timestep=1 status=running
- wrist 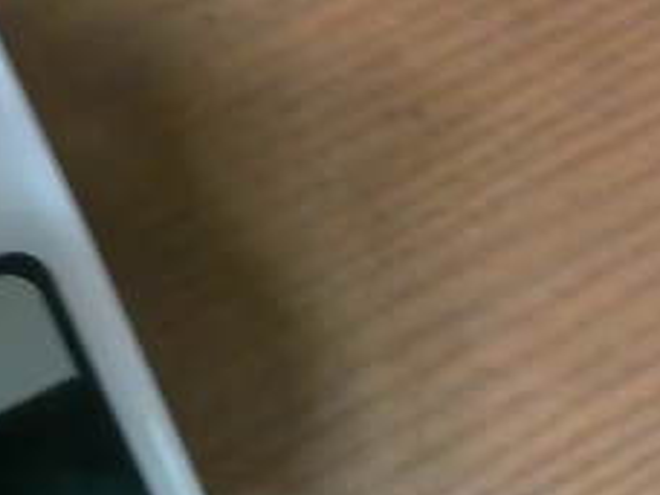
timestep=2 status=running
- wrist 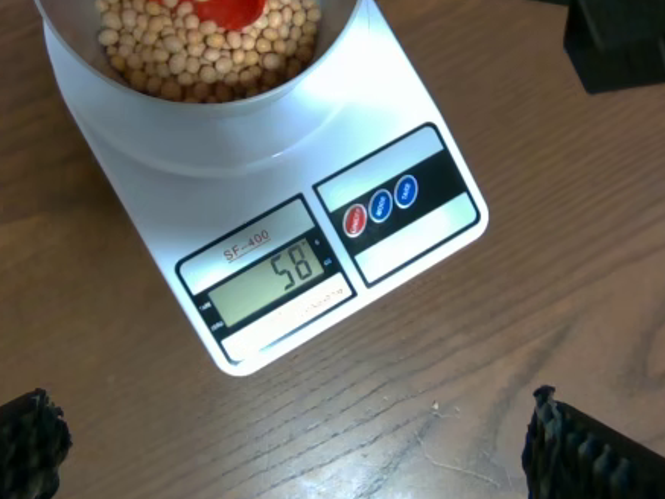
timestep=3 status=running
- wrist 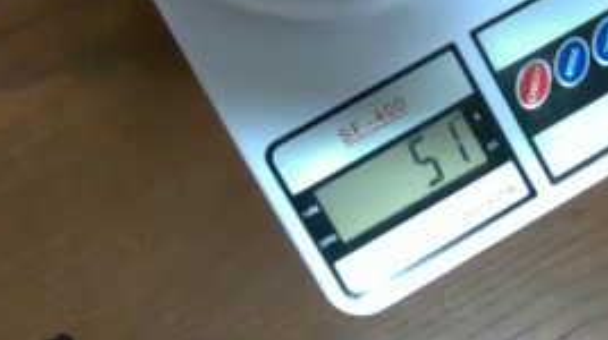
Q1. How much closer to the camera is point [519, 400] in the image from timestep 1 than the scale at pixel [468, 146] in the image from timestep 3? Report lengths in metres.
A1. 0.081 m.

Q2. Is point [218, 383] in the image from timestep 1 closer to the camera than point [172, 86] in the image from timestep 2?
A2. Yep.

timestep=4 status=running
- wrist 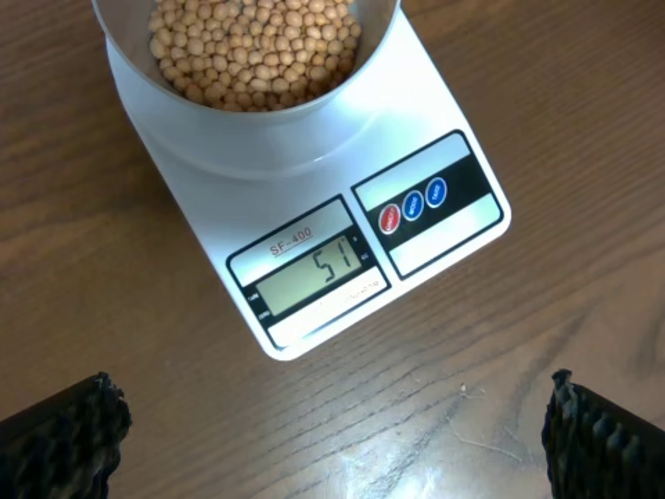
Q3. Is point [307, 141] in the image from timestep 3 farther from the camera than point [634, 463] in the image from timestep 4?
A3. Yep.

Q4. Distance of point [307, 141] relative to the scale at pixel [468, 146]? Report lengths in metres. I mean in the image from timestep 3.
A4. Approximately 0.050 m.

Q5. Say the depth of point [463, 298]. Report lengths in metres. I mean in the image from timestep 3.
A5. Approximately 0.242 m.

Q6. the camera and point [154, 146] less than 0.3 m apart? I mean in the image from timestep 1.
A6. Yep.

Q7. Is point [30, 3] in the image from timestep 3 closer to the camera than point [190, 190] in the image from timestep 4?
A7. Nope.

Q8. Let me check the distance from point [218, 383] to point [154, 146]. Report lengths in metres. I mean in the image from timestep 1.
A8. Approximately 0.033 m.

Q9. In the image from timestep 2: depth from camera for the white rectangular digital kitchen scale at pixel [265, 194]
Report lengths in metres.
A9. Approximately 0.226 m.

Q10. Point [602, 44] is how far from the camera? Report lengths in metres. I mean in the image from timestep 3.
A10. Approximately 0.221 m.

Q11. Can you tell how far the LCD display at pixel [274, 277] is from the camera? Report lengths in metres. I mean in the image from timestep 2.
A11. Approximately 0.228 m.

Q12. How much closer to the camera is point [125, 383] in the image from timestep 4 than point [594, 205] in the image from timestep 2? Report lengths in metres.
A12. 0.040 m.

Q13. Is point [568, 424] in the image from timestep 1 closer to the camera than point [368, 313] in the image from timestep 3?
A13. Yep.

